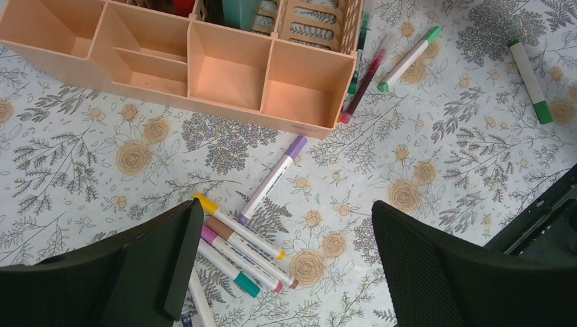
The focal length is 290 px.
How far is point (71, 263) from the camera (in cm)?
6.5
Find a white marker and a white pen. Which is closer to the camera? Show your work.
White marker: at (295, 148), depth ≈ 34.6 cm
White pen: at (431, 35), depth ≈ 38.6 cm
Depths: 34.6 < 38.6
Closer: white marker
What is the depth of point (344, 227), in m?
0.347
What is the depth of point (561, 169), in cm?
38.4
